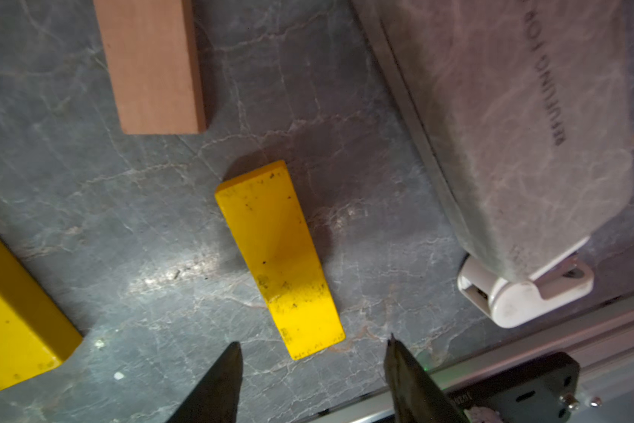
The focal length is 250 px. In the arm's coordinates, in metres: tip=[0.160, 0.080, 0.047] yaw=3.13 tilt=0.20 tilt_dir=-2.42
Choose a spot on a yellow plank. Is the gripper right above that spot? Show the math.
Yellow plank: at (257, 201)
Spot straight below the gripper: (305, 308)
Gap right in the image ≈ -0.020 m
Gap up in the image ≈ 0.051 m
Image right, in the arm's axes = (cos(yaw), sin(yaw)) = (cos(3.13), sin(3.13)) = (-1.000, 0.012)
Image up, in the arm's axes = (-sin(yaw), cos(yaw)) = (-0.012, -1.000)
Move = gap right * image right + gap up * image up = -0.020 * (-1.000, 0.012) + 0.051 * (-0.012, -1.000) = (0.019, -0.051) m
Goal = tip + move = (0.160, 0.080) + (0.019, -0.051) = (0.179, 0.029) m
Length of the move = sqrt(0.019^2 + (-0.051)^2) = 0.054 m
Lined up (within 0.02 m)? 0.054 >= 0.02, so no
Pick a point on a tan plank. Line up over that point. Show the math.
Tan plank: at (144, 21)
Spot straight below the gripper: (305, 308)
Gap right in the image ≈ -0.050 m
Gap up in the image ≈ 0.106 m
Image right, in the arm's axes = (cos(yaw), sin(yaw)) = (cos(3.13), sin(3.13)) = (-1.000, 0.012)
Image up, in the arm's axes = (-sin(yaw), cos(yaw)) = (-0.012, -1.000)
Move = gap right * image right + gap up * image up = -0.050 * (-1.000, 0.012) + 0.106 * (-0.012, -1.000) = (0.049, -0.107) m
Goal = tip + move = (0.160, 0.080) + (0.049, -0.107) = (0.209, -0.027) m
Length of the move = sqrt(0.049^2 + (-0.107)^2) = 0.118 m
Lined up before moving (within 0.02 m)? 0.118 >= 0.02, so no
